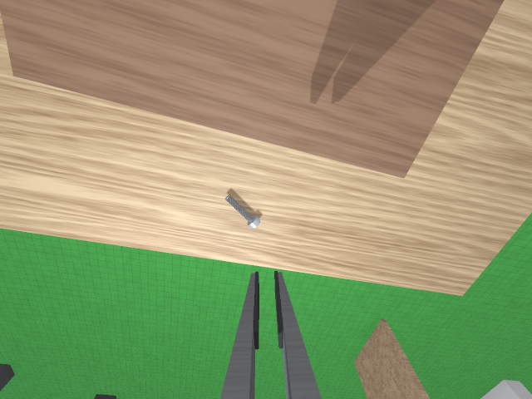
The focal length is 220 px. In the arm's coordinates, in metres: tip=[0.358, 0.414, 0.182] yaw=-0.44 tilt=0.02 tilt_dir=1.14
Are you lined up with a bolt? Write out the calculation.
Bolt: pixel (242, 210)
Going straight down, the gripper lands at: (264, 195)
Gap right in the picture ≈ -0.027 m
Gap up in the picture ≈ -0.014 m
Picture right, in the arm's axes = (cos(yaw), sin(yaw)) = (cos(-0.44), sin(-0.44)) = (0.905, -0.426)
Picture up, in the arm's axes = (-sin(yaw), cos(yaw)) = (0.426, 0.905)
Move = gap right * picture right + gap up * picture up = -0.027 * (0.905, -0.426) + (-0.014) * (0.426, 0.905) = (-0.030, -0.001) m
Target = tip + move = (0.358, 0.414) + (-0.030, -0.001) = (0.328, 0.413) m
Length of the move = sqrt((-0.030)^2 + (-0.001)^2) = 0.030 m
Lined up (within 0.02 m)? 0.030 >= 0.02, so no
